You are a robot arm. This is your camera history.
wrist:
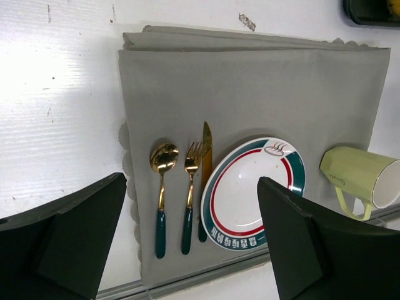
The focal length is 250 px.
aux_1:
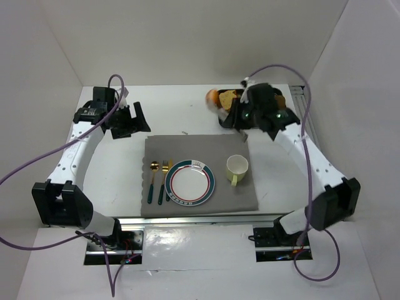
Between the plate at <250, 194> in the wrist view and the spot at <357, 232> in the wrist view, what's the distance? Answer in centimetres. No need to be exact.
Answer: 35 cm
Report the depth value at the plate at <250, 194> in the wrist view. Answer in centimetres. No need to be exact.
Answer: 41 cm
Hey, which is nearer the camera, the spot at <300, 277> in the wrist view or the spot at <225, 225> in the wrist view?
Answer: The spot at <300, 277> in the wrist view
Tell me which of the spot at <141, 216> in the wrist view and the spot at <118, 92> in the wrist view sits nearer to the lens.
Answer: The spot at <118, 92> in the wrist view
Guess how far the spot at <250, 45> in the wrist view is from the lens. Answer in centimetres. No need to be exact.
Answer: 33 cm
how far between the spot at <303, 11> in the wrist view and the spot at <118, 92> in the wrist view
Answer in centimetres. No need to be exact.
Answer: 29 cm
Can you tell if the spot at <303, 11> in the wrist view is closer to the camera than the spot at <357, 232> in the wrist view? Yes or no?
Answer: No
